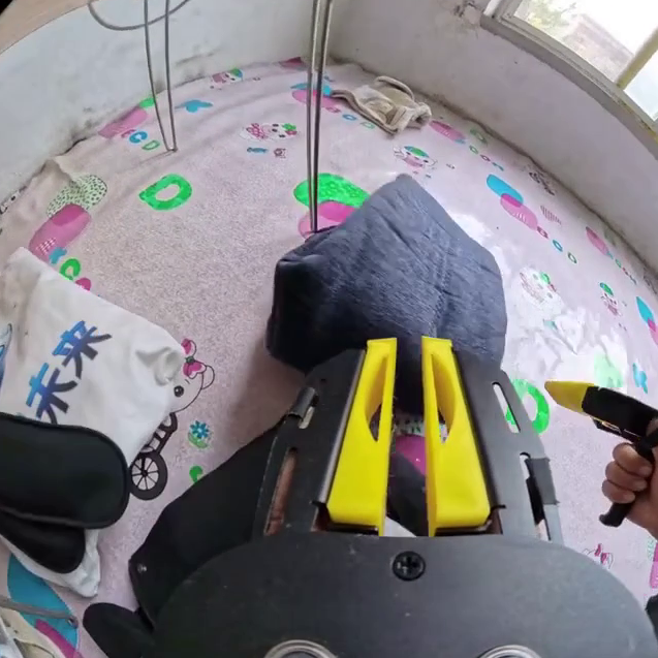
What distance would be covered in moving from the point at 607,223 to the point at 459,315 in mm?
1597

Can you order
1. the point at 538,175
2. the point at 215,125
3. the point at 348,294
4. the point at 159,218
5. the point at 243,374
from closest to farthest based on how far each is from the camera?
1. the point at 348,294
2. the point at 243,374
3. the point at 159,218
4. the point at 215,125
5. the point at 538,175

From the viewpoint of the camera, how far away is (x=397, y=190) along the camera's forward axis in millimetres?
373

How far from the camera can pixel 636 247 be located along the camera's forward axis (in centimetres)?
97.4

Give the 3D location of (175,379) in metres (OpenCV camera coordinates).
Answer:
(-0.210, 0.063, 0.369)

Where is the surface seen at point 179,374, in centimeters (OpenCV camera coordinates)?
(-21.3, 5.9, 38.8)

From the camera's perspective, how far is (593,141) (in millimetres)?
820

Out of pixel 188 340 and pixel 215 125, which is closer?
pixel 188 340

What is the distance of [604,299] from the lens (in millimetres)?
696

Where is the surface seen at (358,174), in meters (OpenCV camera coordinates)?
(0.061, -0.402, 0.702)

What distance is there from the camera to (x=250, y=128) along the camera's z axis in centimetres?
72.8

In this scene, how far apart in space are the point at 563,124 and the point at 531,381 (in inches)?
52.60

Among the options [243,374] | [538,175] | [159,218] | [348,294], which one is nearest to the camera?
[348,294]

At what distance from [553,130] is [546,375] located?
1.29 metres

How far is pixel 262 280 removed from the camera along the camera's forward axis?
48.5 cm

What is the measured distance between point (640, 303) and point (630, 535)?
100.9 centimetres

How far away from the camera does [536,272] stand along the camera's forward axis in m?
0.66

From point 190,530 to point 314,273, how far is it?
29.3 cm

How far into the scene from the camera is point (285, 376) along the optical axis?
40.9 cm

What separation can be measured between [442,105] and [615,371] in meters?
1.46

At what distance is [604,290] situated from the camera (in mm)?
720

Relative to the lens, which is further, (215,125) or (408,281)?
(215,125)

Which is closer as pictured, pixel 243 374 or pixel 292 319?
pixel 292 319
